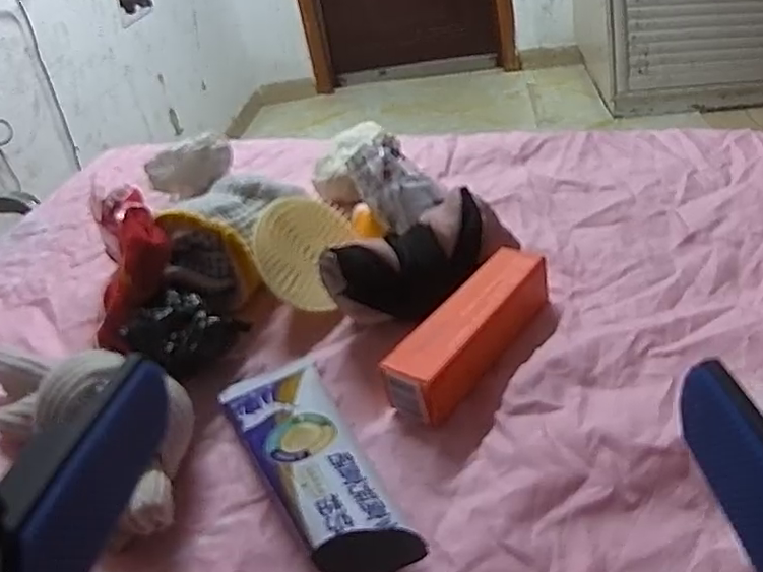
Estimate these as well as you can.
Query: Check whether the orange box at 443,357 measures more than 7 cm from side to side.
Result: No.
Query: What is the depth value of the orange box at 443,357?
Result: Maybe 0.225 m.
